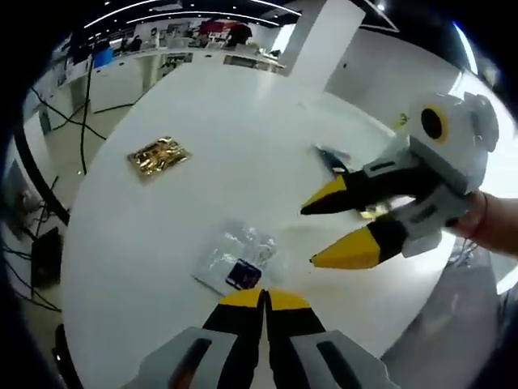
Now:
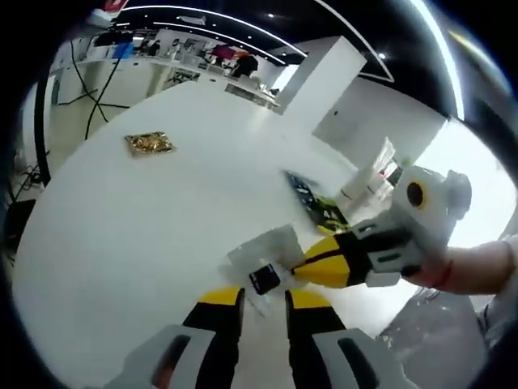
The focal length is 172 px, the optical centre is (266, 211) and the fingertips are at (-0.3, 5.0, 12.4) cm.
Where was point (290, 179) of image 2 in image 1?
[323, 156]
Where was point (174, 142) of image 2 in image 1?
[185, 145]
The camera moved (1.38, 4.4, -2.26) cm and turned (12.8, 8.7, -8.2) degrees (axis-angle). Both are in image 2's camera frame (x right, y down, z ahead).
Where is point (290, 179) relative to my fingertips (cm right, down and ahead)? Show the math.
In image 1: (323, 156)
Lens distortion: too large to triangulate
Depth ≈ 31.3 cm
Right of the camera ≈ 4.6 cm
Down from the camera ≈ -5.9 cm
From the fingertips = (right, down, depth) - fingertips = (4.6, -5.9, 31.3) - (-0.3, 5.0, 12.4) = (4.9, -10.9, 18.9) cm
Between the fingers? no
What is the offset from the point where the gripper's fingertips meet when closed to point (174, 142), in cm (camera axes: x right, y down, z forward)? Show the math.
In image 1: (185, 145)
Lens distortion: too large to triangulate
Depth ≈ 21.2 cm
Right of the camera ≈ -13.5 cm
Down from the camera ≈ -10.1 cm
From the fingertips = (right, down, depth) - fingertips = (-13.5, -10.1, 21.2) - (-0.3, 5.0, 12.4) = (-13.2, -15.1, 8.8) cm
Between the fingers? no
